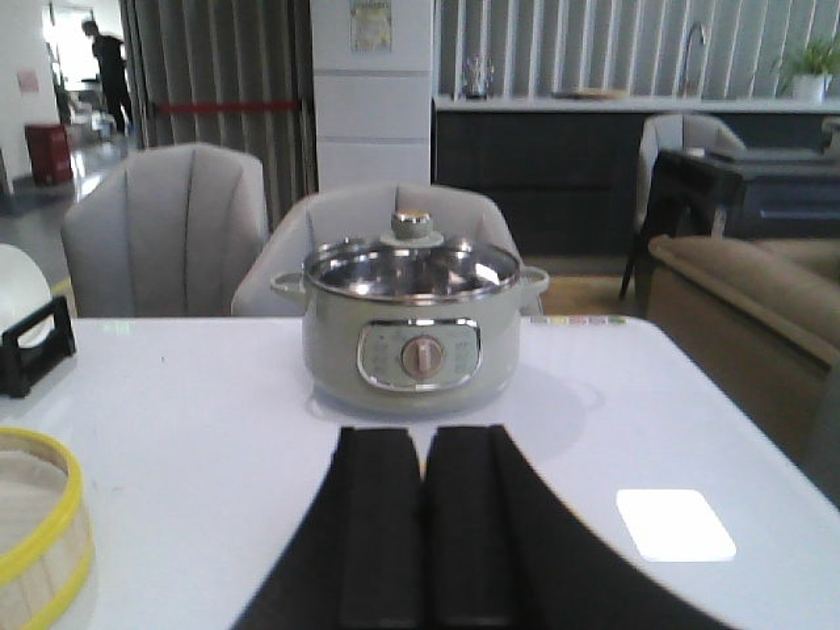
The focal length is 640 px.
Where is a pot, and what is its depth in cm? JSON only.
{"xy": [412, 309], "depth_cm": 60.2}
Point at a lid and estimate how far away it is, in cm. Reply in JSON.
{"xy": [389, 268], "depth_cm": 68.9}
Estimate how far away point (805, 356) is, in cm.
116.0
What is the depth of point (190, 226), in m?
1.544
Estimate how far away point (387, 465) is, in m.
0.099
